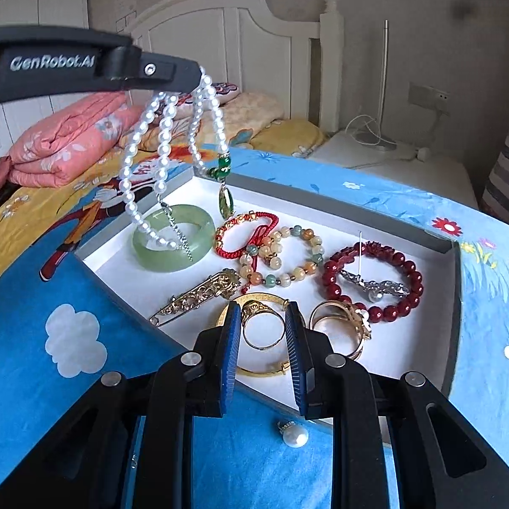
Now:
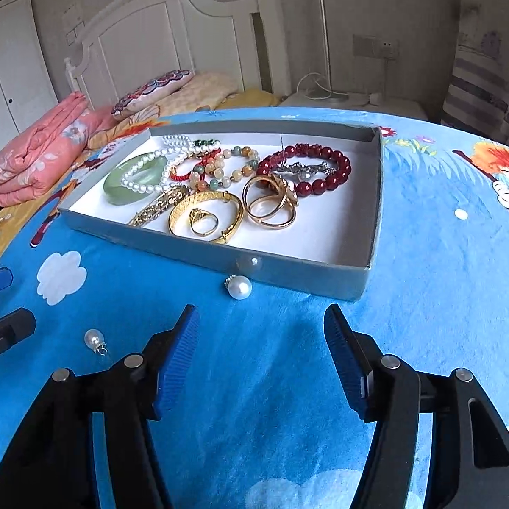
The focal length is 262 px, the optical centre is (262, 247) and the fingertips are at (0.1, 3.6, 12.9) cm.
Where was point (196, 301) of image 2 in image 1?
[242, 434]
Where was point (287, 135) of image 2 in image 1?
[356, 224]
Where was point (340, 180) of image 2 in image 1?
[412, 306]
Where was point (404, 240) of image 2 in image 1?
[459, 386]
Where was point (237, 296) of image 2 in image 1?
[291, 444]
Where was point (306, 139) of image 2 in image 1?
[378, 236]
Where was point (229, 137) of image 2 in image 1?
[288, 208]
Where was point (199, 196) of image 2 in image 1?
[253, 295]
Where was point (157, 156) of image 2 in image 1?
[202, 215]
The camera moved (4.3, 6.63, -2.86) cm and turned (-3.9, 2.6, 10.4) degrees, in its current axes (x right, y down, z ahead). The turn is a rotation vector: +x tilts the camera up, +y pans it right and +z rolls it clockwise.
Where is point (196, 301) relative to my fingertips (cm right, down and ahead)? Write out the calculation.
Same point in image 1: (242, 434)
Lens distortion: too large to triangulate
Depth: about 15.6 cm
Right of the camera = (x - centre x) * depth / focal length = (196 - 262) * 15.6 / 262 = -3.9 cm
Down from the camera = (y - centre y) * depth / focal length = (301 - 247) * 15.6 / 262 = 3.2 cm
From the fingertips = (right, down, depth) - fingertips = (-3.9, 3.2, 15.6) - (0.1, 3.6, 12.9) = (-4.0, -0.4, 2.7) cm
Is that point where the fingertips would close? no
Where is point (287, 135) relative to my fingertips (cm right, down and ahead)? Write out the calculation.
Same point in image 1: (356, 224)
Lens distortion: too large to triangulate
Depth: about 25.3 cm
Right of the camera: about 2.6 cm
Down from the camera: about -11.6 cm
From the fingertips = (right, down, depth) - fingertips = (2.6, -11.6, 25.3) - (0.1, 3.6, 12.9) = (2.5, -15.2, 12.4) cm
Is that point where the fingertips would close? no
